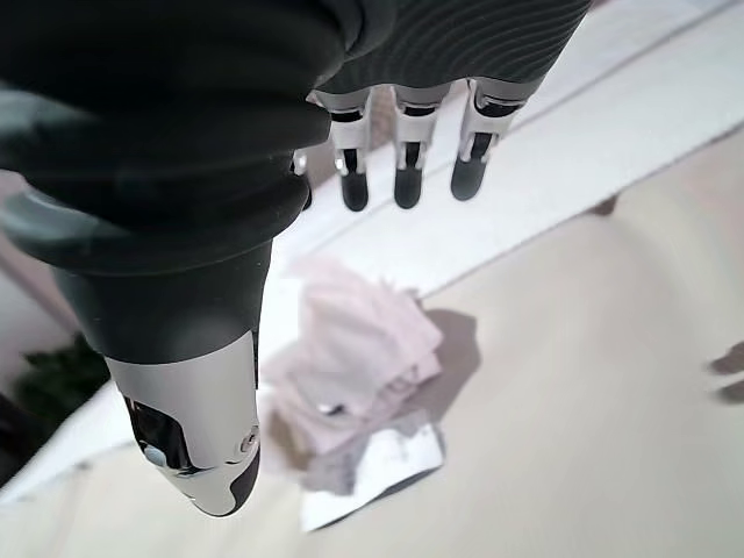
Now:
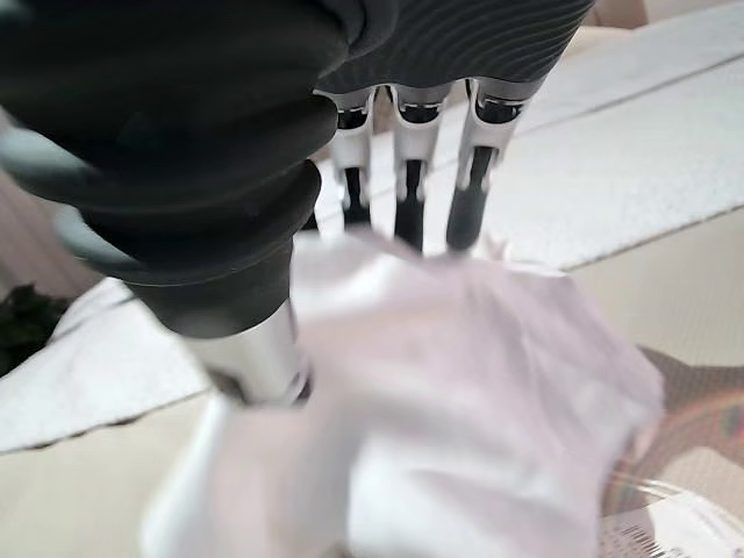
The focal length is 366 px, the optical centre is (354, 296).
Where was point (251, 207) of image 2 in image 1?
on the gripper
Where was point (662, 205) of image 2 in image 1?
[501, 239]
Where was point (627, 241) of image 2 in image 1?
[472, 270]
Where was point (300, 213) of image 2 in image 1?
on the gripper
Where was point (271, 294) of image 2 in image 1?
on the gripper
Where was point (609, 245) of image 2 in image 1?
[461, 274]
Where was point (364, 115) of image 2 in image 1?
on the gripper
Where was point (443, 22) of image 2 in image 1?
on the gripper
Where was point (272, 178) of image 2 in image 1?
on the gripper
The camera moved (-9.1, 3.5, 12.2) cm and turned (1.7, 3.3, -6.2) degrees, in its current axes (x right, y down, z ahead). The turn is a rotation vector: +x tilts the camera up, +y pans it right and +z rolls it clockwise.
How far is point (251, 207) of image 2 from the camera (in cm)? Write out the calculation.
Same point in image 1: it moves with the camera, so can't triangulate
Estimated depth: about 6.1 cm
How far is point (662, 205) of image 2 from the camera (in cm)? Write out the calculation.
Same point in image 1: (501, 239)
Lens distortion: small
Without the rotation = (501, 239) rotated by (-1.7, -3.3, 6.2) degrees = (481, 266)
Shift in x = 481 - 662 = -181 px
Pixels from centre = 481 - 354 = 127 px
Depth = (focal length * move right - pixels from centre * move ahead) / shift = (366 * (-9.1) - 127 * 12.2) / (-181) = (-3330.6 - 1549.4) / (-181) = -4880 / (-181) = 27.0 cm
